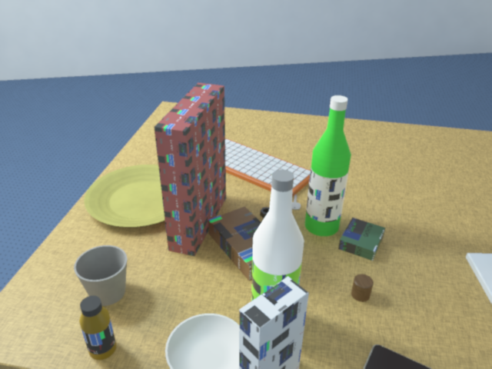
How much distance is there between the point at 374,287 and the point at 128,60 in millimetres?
3502

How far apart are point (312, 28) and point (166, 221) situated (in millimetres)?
3555

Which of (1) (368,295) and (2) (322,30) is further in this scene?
(2) (322,30)

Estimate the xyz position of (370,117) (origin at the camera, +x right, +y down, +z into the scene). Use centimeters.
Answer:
(90.8, -48.9, 322.8)

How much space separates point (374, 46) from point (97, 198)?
3802mm

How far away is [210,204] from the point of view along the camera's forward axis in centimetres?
94.6

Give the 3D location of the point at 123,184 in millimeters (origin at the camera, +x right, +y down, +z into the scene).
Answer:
(-304, -1, 1103)

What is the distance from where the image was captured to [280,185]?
23.39 inches

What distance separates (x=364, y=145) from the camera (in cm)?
129.2

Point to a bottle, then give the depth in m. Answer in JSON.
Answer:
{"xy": [277, 239], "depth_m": 0.631}

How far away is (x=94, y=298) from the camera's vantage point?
66.9 centimetres

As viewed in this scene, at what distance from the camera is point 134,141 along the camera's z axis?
4.260 feet

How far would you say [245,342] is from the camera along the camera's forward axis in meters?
0.59

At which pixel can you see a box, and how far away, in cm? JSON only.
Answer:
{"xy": [192, 166], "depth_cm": 80.1}

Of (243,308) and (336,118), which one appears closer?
(243,308)

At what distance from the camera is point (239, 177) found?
113.8cm

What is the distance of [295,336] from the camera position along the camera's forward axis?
2.071ft

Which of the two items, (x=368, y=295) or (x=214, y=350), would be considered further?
(x=368, y=295)

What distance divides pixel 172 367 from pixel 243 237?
0.30 metres
